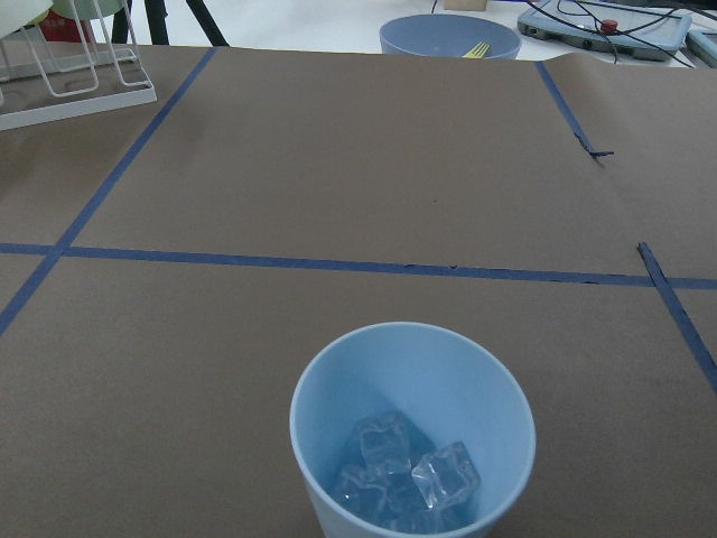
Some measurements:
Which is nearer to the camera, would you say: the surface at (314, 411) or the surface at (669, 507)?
The surface at (314, 411), I think.
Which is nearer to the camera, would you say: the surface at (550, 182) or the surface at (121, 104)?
The surface at (550, 182), I think.
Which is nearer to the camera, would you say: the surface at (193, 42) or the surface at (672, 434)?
The surface at (672, 434), I think.
